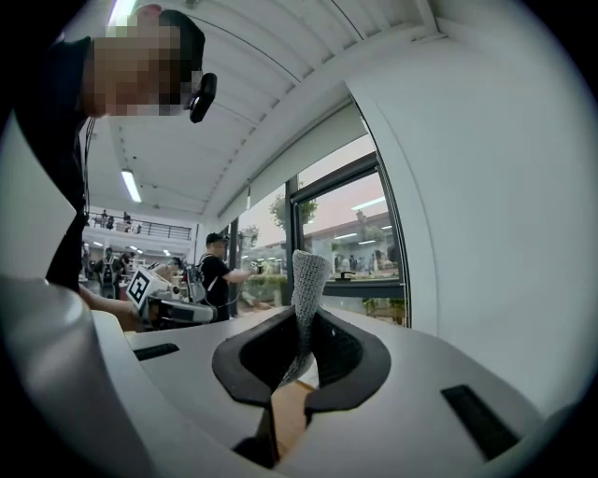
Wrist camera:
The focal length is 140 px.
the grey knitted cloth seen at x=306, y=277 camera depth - 0.09 m.
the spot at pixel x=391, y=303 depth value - 0.78 m.
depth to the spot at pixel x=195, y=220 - 3.21 m.
